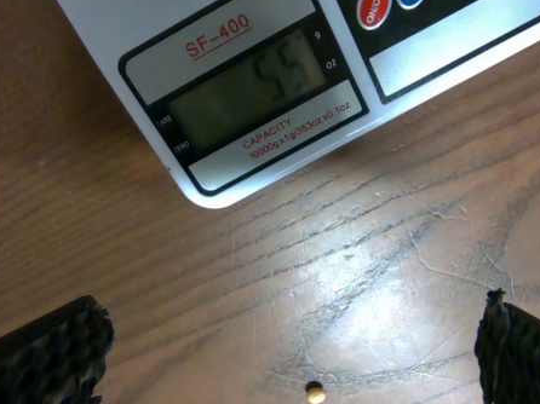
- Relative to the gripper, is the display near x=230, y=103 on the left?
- Yes
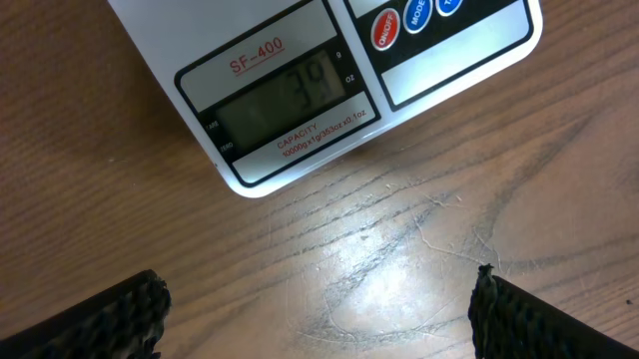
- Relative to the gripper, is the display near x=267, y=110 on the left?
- Yes
